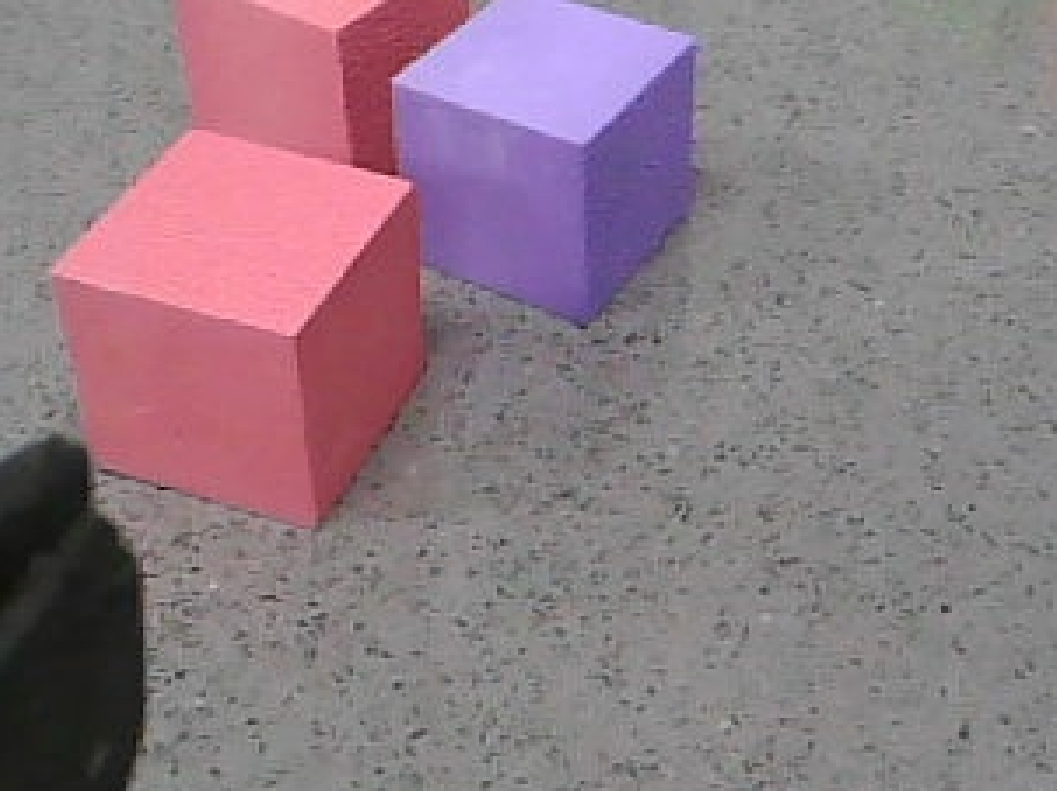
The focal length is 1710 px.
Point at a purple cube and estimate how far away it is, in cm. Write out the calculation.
Pixel: (551, 117)
Edge pixels: (499, 290), (583, 4)
Size in the image = √((583 − 499)² + (290 − 4)²) = 298 px
Real size ≈ 8.2 cm
Distance = focal length × real size / size in the image = 1710 × 8.2 / 298 = 47.1 cm
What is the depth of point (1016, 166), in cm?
52.9
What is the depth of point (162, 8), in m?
0.587
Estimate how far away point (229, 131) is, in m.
0.509
